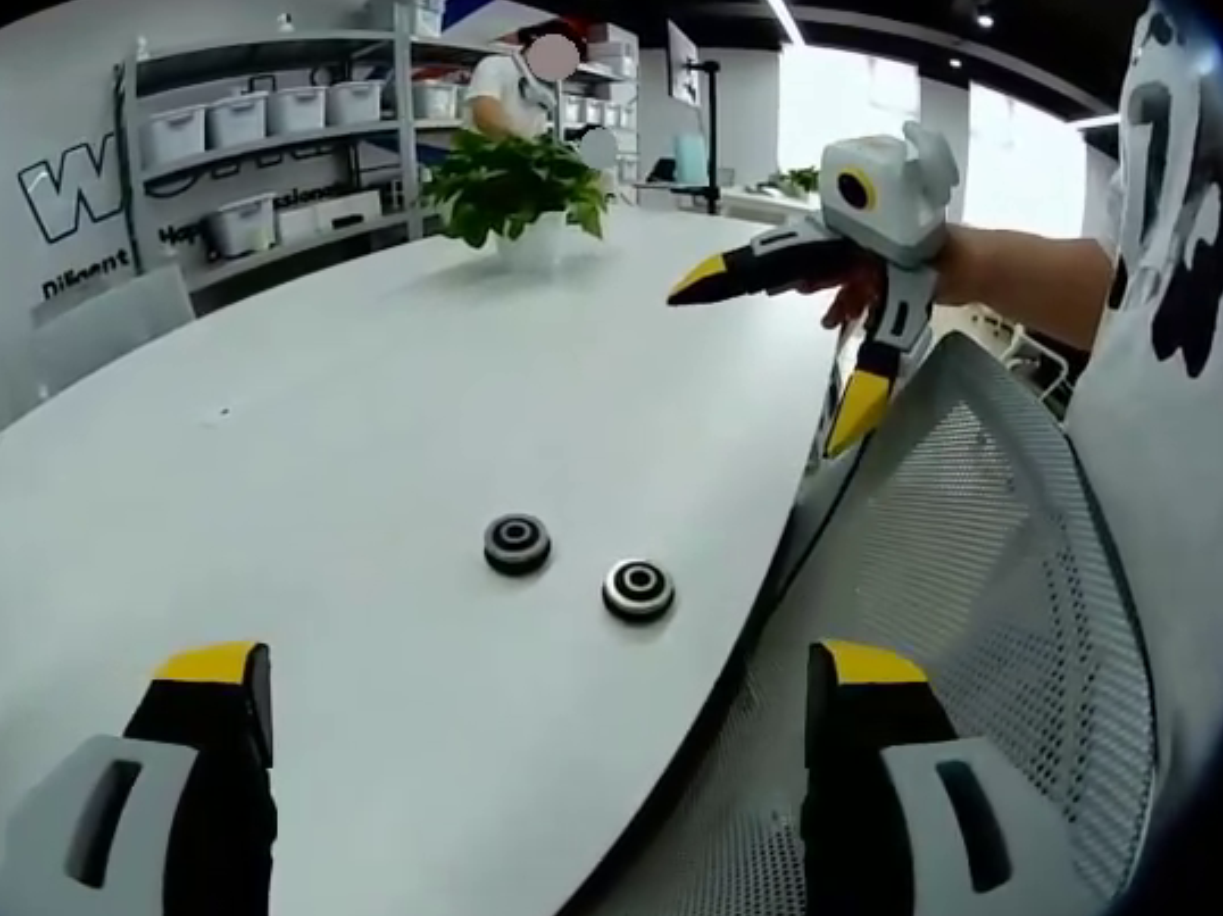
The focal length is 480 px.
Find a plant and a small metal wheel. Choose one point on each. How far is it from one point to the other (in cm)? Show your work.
Plant: pixel (494, 185), depth ≈ 81.1 cm
Small metal wheel: pixel (637, 587), depth ≈ 27.3 cm
Offset across the image ≈ 57.8 cm
Depth offset = 81.1 - 27.3 = 53.8 cm
Straight-line distance = sqrt(offset across the image^2 + depth offset^2) = sqrt(57.8^2 + 53.8^2) = 79.0 cm
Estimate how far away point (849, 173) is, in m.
0.20
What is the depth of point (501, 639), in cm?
26.5
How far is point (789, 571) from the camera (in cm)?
32.0
